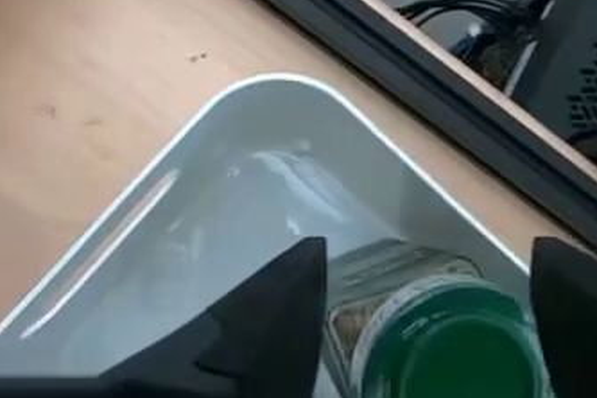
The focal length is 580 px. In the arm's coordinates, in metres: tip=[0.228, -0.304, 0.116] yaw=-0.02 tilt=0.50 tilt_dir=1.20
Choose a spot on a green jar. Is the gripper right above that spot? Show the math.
Green jar: at (465, 382)
Spot straight below the gripper: (346, 240)
Error right in the image ≈ 0.011 m
Error up in the image ≈ -0.027 m
Image right, in the arm's axes = (cos(yaw), sin(yaw)) = (cos(-0.02), sin(-0.02)) = (1.000, -0.020)
Image up, in the arm's axes = (-sin(yaw), cos(yaw)) = (0.020, 1.000)
Move = error right × image right + error up × image up = 0.011 × (1.000, -0.020) + (-0.027) × (0.020, 1.000) = (0.010, -0.027) m
Target = tip + move = (0.228, -0.304) + (0.010, -0.027) = (0.238, -0.331) m
Length of the move = √(0.010² + (-0.027)²) = 0.029 m
Lined up (within 0.02 m)? 0.029 ≥ 0.02, so no
